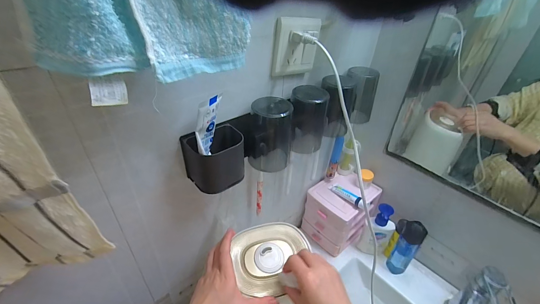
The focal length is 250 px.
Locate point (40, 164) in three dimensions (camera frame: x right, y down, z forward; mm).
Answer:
(-178, 10, 197)

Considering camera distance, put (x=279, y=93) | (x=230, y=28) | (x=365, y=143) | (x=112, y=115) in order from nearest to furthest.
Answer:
(x=230, y=28), (x=112, y=115), (x=279, y=93), (x=365, y=143)

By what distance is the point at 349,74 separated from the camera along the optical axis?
0.53 m

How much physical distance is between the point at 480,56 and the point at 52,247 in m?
1.44

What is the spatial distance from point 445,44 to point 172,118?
0.88m

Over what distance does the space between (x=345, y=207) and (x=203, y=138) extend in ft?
1.44

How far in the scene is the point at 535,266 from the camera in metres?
0.49

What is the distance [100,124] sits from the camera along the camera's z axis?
0.28 m

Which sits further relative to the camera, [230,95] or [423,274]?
[423,274]

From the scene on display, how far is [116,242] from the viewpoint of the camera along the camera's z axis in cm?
37.2

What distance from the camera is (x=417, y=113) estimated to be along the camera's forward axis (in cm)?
95.0

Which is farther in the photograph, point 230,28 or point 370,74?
point 370,74

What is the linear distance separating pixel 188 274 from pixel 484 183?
3.764 ft

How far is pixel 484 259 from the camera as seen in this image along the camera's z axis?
56.6 centimetres

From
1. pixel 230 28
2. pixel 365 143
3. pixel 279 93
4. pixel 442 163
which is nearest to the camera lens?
pixel 230 28

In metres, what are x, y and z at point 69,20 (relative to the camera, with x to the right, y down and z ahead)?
(-0.123, -0.080, 0.156)

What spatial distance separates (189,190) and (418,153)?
80.7 cm

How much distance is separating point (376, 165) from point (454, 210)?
0.20 metres

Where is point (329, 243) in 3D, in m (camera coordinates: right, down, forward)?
(0.161, 0.248, 0.693)

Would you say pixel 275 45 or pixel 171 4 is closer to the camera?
pixel 171 4

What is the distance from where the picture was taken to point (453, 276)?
628mm

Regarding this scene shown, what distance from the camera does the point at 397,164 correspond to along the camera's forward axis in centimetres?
63.9

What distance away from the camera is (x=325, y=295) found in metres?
0.33
